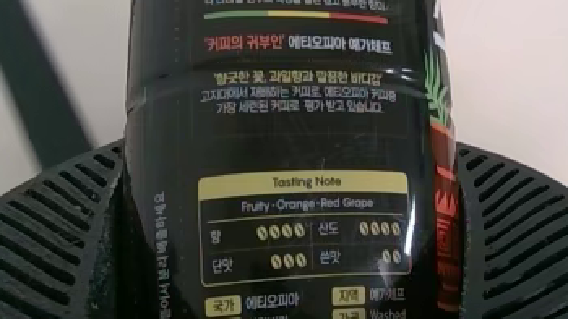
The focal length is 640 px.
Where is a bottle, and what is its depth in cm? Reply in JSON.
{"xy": [292, 198], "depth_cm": 9.2}
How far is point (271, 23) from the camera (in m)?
0.097
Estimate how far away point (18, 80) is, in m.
0.236
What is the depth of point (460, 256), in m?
0.102
